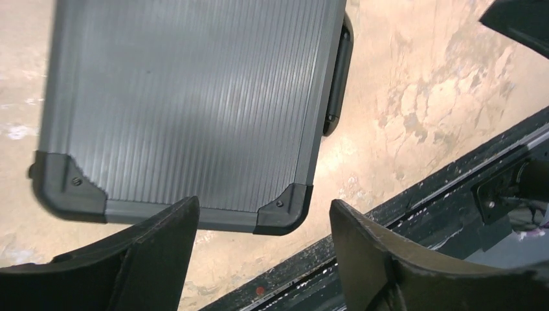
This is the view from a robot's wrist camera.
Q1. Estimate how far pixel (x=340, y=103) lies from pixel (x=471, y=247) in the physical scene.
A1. 0.328 metres

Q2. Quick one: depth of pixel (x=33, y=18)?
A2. 0.253 metres

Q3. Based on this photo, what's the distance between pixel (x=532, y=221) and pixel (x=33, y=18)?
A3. 0.718 metres

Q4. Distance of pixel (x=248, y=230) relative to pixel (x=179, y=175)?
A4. 0.072 metres

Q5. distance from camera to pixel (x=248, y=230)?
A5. 0.233 metres

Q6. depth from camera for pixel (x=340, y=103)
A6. 0.332 metres

